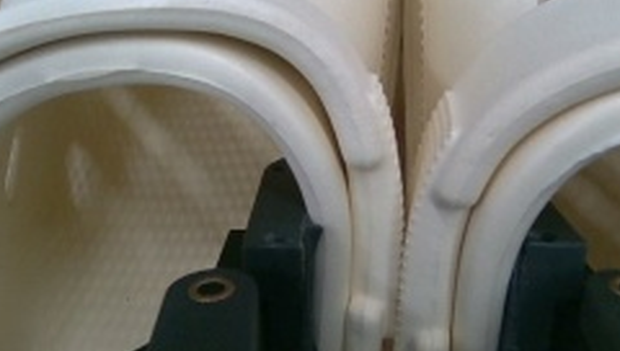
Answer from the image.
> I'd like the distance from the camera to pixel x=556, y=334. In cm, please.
Around 7.6 centimetres.
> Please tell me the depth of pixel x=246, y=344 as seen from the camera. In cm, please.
Around 6.2 centimetres.
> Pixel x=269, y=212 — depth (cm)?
Around 8.3 centimetres.
